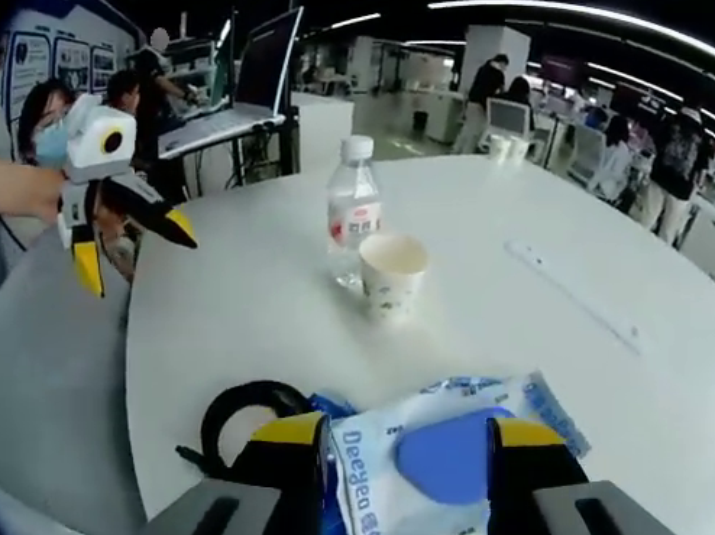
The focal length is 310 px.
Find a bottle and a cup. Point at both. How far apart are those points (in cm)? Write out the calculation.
Bottle: at (355, 207), depth ≈ 30.3 cm
Cup: at (394, 258), depth ≈ 29.6 cm
Gap in the image plane ≈ 6.7 cm
Depth gap = 30.3 − 29.6 = 0.7 cm
Total distance = √(gap in the image plane² + depth gap²) = √(6.7² + 0.7²) = 6.7 cm
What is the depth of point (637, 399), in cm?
27.1
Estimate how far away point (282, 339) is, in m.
0.299
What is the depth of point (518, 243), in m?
0.510
